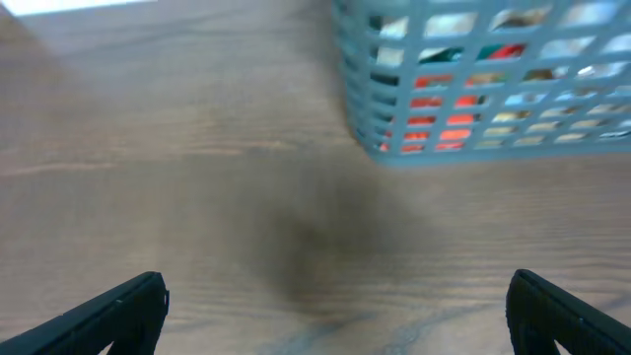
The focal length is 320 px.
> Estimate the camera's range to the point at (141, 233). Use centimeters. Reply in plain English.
33.7 cm or so.
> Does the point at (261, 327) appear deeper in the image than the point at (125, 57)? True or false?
False
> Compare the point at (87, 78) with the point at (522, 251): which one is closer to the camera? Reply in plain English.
The point at (522, 251) is nearer.
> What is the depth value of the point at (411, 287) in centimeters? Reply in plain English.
28.7 cm.
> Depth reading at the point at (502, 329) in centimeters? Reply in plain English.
Its depth is about 8.7 cm.
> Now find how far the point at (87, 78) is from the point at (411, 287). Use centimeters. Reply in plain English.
They're about 52.5 cm apart.
